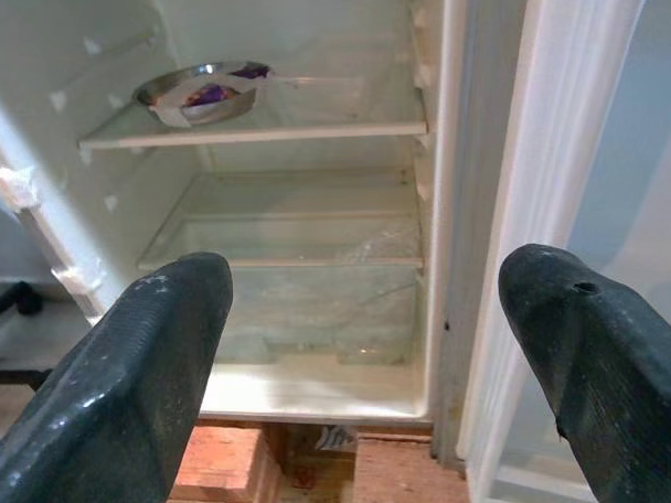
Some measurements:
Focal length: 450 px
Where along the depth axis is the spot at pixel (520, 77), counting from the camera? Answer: Depth: 0.218 metres.
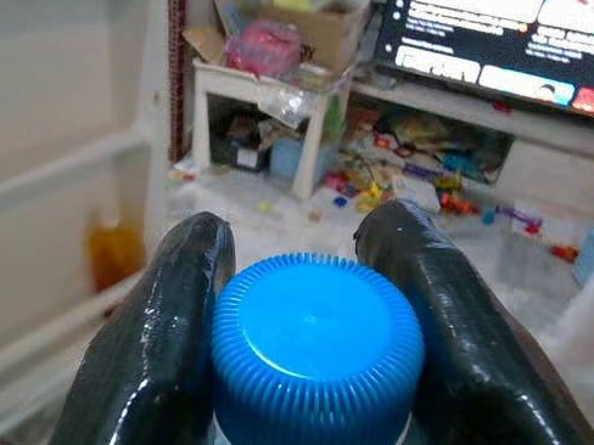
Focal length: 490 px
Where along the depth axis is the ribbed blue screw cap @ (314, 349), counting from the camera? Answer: Depth: 0.065 metres.
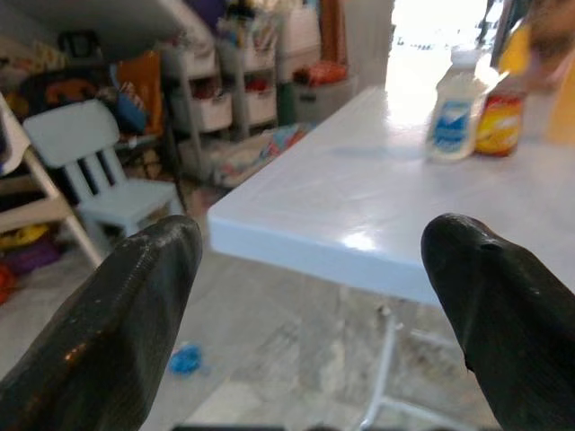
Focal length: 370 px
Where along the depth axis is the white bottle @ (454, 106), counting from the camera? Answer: Depth: 0.464 metres.
